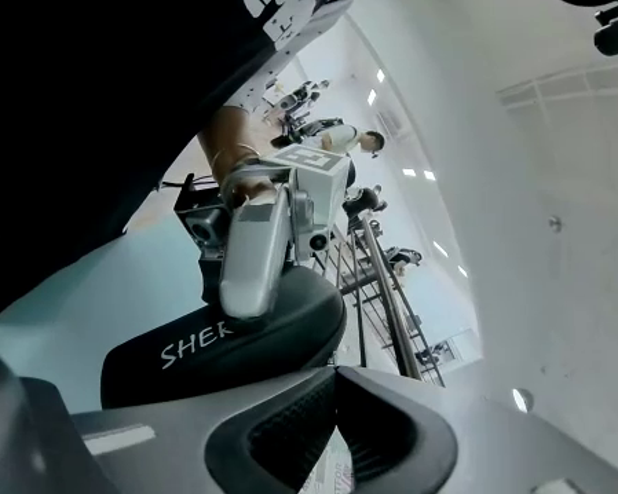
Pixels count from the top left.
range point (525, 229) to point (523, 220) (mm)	143
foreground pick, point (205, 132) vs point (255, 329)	point (255, 329)
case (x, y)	(222, 347)
